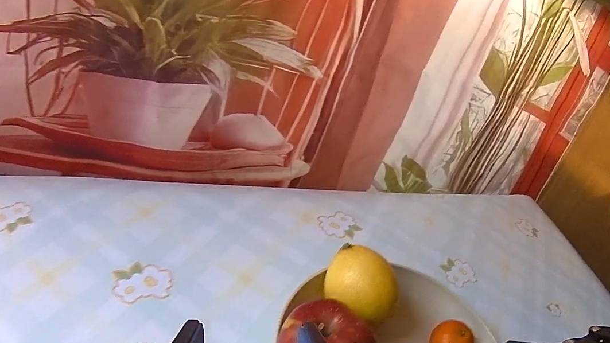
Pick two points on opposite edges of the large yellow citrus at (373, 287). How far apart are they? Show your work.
True size: about 5.6 cm
Edges: (330, 263), (397, 301)
Apparent size = sqrt((397 - 330)^2 + (301 - 263)^2) = 77 px
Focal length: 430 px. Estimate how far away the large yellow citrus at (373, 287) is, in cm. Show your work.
Depth = focal length * true size / apparent size = 430 * 5.6 / 77 = 31.3 cm
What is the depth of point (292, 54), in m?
0.426
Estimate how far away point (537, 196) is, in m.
0.685
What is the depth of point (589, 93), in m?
0.527
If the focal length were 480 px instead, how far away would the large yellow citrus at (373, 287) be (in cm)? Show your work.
Depth = focal length * true size / apparent size = 480 * 5.6 / 77 = 34.9 cm
